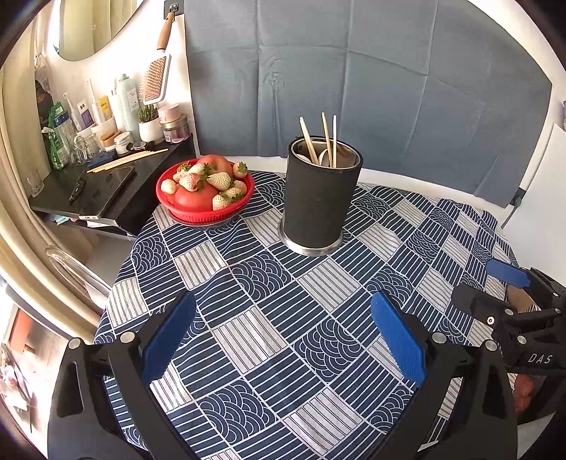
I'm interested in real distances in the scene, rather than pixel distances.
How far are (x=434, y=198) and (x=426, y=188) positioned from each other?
46mm

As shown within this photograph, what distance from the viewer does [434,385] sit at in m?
0.042

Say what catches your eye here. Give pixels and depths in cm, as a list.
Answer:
- black holder (321, 198): 28.1 cm

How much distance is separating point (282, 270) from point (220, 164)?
219 mm

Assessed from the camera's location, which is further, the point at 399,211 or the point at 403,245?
the point at 399,211

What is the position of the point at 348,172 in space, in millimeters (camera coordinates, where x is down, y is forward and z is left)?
(-72, 256, -83)

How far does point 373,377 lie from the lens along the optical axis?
0.220 meters

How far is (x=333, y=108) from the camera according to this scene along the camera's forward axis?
17.56 inches

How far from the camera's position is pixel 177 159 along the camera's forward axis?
487mm

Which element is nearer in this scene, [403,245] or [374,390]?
[374,390]

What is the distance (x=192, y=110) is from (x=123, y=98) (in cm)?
21.5

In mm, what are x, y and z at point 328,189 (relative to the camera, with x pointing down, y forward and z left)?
(-52, 269, -59)

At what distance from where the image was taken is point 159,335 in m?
0.069

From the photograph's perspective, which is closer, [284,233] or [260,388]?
[260,388]

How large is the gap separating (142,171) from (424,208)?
69.0 cm

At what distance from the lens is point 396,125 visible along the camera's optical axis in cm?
44.6

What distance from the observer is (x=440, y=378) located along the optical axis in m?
0.043

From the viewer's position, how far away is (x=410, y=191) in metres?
0.510
